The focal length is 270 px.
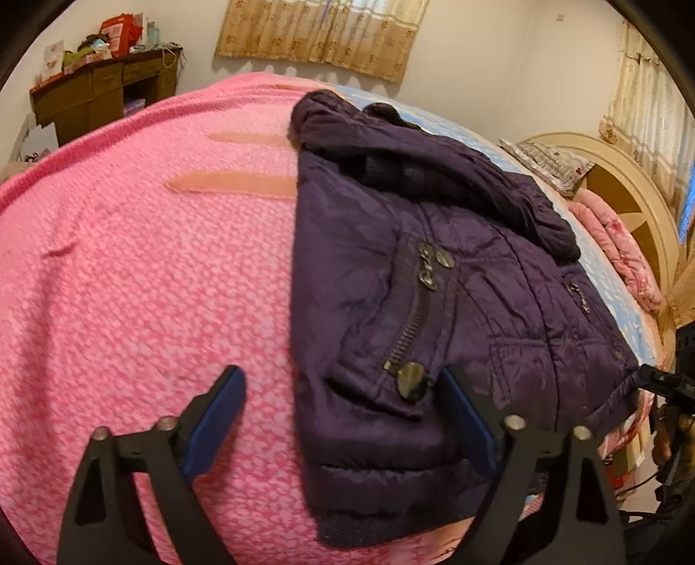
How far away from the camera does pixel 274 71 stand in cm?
146.1

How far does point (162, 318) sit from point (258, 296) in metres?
0.056

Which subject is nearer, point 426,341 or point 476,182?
point 426,341

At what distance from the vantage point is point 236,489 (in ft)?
0.280

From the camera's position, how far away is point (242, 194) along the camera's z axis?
0.640ft

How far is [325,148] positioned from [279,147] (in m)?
0.085

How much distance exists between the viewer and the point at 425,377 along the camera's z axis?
112 mm

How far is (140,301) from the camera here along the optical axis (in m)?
0.118

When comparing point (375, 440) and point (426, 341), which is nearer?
point (375, 440)

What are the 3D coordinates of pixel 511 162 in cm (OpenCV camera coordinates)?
(79.4, -60.8, 91.9)

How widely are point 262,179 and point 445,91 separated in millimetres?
2437

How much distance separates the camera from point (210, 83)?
1.394m

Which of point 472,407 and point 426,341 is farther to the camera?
point 426,341

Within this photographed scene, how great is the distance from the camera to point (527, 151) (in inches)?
49.10

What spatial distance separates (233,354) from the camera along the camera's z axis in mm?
120

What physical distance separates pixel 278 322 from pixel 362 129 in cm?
19.2

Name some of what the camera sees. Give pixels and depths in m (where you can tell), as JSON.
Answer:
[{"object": "dark purple padded jacket", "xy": [426, 278]}, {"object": "pink knitted blanket", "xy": [143, 278], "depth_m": 0.126}, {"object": "headboard", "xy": [630, 191]}]

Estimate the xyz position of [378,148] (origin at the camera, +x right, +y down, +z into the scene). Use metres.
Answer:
(0.034, -0.125, 0.202)
